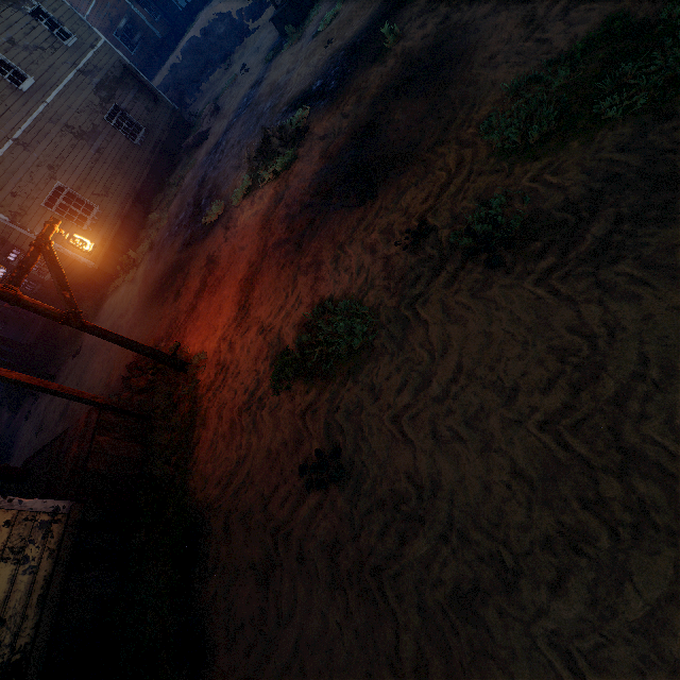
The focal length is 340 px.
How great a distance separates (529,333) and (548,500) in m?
1.43

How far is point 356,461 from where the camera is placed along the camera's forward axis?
12.1ft

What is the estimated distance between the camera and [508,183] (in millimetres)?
4055

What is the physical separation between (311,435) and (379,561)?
5.23 feet

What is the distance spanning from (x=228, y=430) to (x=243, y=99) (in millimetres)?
15570

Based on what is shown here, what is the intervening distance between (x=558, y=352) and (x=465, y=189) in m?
2.55

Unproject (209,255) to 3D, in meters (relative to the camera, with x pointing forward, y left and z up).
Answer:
(9.19, 3.52, 2.28)

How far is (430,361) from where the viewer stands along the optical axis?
368 cm

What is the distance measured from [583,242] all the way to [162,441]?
23.0 ft

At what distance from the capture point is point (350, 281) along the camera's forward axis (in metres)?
5.09

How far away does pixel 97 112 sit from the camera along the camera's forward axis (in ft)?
51.7

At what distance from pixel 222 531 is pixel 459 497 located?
127 inches

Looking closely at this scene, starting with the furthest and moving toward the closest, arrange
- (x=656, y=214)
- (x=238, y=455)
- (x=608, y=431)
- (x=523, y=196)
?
(x=238, y=455)
(x=523, y=196)
(x=656, y=214)
(x=608, y=431)

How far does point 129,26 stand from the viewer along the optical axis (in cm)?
2442

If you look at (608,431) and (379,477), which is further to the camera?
(379,477)

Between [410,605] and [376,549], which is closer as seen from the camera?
[410,605]

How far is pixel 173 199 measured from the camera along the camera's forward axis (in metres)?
14.9

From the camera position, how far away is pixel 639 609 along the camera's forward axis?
6.71ft

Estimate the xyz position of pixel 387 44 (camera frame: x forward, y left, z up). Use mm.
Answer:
(7727, -1074, 6725)

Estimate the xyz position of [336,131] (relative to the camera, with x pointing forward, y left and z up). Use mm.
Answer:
(7590, 83, 4661)

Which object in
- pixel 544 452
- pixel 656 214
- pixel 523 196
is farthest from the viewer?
pixel 523 196

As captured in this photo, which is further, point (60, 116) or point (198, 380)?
point (60, 116)

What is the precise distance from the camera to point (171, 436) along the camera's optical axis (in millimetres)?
6289
